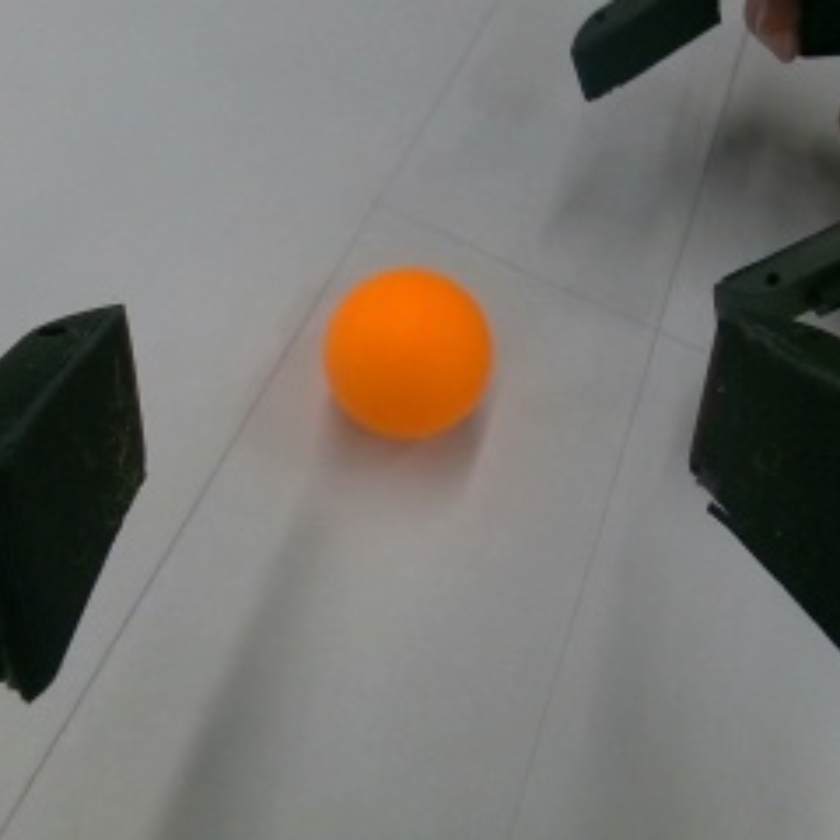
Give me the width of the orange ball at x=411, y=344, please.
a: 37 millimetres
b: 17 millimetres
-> a
